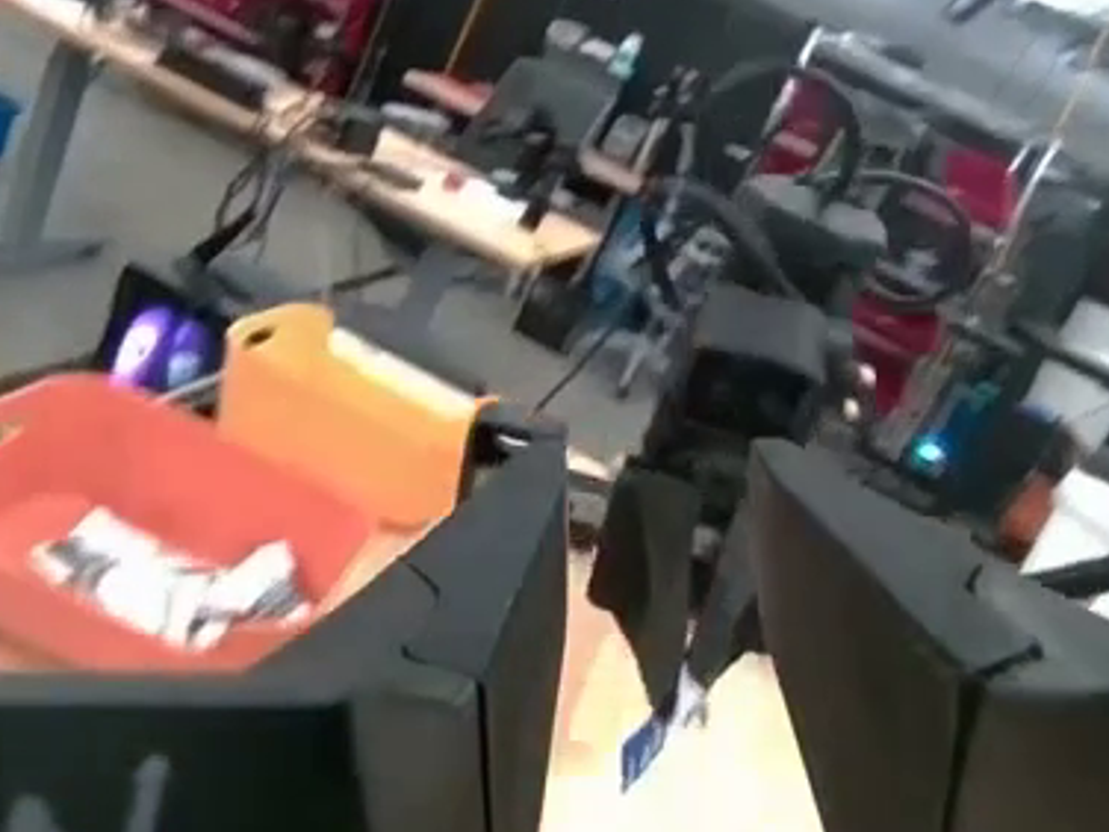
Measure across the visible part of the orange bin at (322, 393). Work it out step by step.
Physical size: about 19.0 cm
Edges: (227, 345), (459, 474)
Size in the image = sqrt((459 - 227)^2 + (474 - 345)^2) = 265 px
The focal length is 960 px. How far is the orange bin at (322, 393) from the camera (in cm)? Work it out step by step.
Distance = focal length * physical size / size in the image = 960 * 19.0 / 265 = 68.8 cm
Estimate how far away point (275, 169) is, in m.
2.080
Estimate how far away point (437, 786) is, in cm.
5.0
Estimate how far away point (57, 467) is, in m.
0.543
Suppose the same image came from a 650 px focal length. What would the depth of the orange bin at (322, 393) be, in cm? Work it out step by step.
Distance = focal length * physical size / size in the image = 650 * 19.0 / 265 = 46.6 cm
